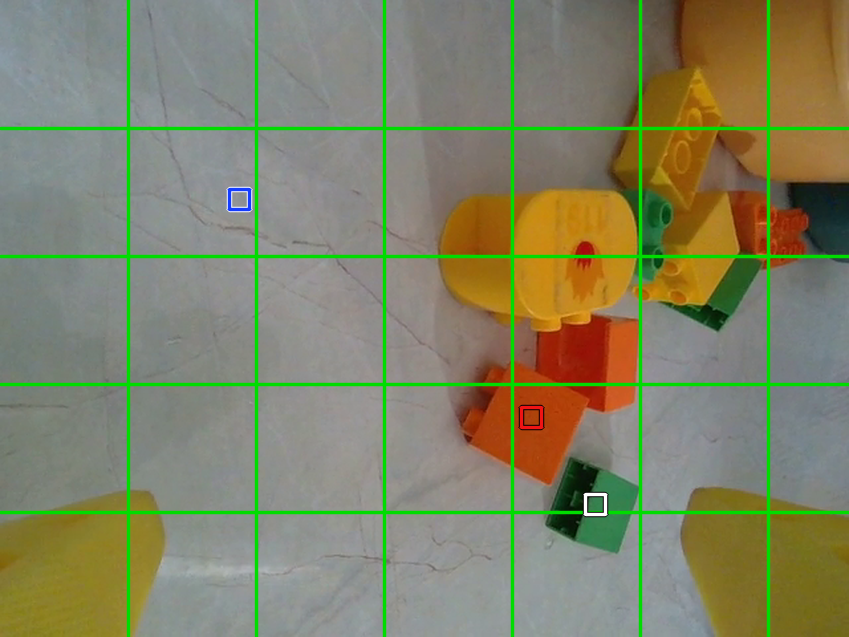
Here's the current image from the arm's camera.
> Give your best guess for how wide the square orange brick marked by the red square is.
2.8 cm
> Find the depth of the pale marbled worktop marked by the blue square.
12.6 cm
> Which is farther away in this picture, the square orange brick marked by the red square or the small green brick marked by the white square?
The small green brick
